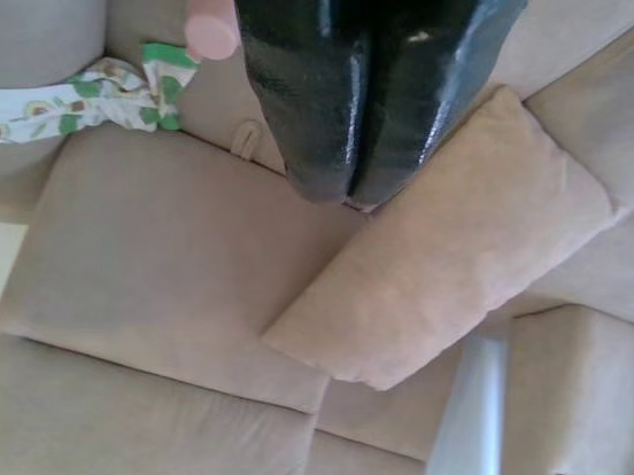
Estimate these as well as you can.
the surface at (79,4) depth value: 52.0 centimetres
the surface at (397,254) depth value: 69.8 centimetres
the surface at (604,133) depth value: 64.2 centimetres
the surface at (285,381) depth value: 86.1 centimetres
